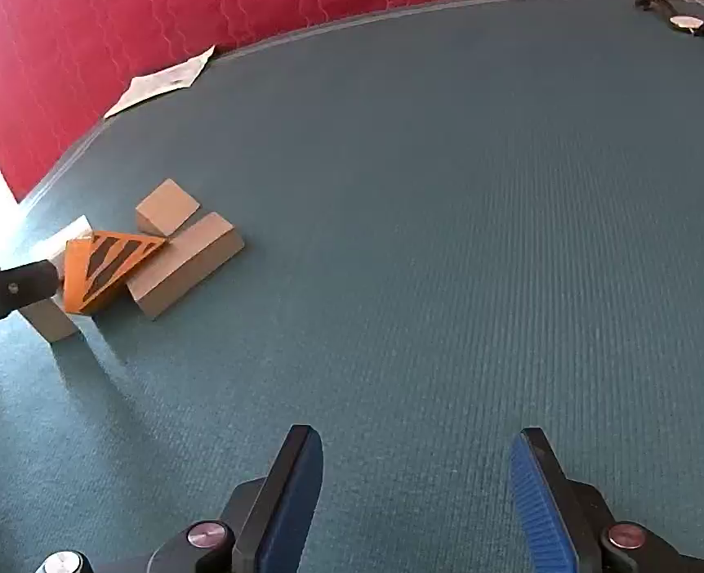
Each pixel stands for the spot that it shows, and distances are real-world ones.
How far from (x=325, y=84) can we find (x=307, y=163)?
0.437ft

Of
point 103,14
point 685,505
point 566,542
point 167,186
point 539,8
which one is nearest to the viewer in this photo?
point 566,542

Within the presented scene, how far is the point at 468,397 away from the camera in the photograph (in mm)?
148

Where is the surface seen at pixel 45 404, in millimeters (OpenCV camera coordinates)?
(-154, 55, 213)

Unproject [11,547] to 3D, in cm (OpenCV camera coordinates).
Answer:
(-14.9, 10.5, 15.6)

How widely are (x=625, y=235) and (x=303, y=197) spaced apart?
0.16 metres

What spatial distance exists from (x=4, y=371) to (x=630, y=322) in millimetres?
320

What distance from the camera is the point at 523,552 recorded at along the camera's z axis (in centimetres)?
10.9

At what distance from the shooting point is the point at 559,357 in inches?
5.79

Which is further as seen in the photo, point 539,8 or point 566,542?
point 539,8

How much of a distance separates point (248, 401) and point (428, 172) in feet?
0.47

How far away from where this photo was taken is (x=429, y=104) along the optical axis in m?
0.31

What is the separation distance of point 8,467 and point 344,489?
17.4 centimetres

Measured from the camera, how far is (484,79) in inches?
12.36

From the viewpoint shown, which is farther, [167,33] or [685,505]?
[167,33]

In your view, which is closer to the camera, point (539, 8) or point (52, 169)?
point (539, 8)

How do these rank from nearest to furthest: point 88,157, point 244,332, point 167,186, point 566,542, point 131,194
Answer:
point 566,542
point 244,332
point 167,186
point 131,194
point 88,157

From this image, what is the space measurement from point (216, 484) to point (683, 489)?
14.1 cm

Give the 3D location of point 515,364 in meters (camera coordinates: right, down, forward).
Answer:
(0.051, 0.024, 0.151)

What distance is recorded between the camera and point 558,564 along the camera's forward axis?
0.07 meters

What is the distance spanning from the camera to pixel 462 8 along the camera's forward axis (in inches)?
18.07

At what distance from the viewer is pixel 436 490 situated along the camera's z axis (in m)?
0.13

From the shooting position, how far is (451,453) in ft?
0.45
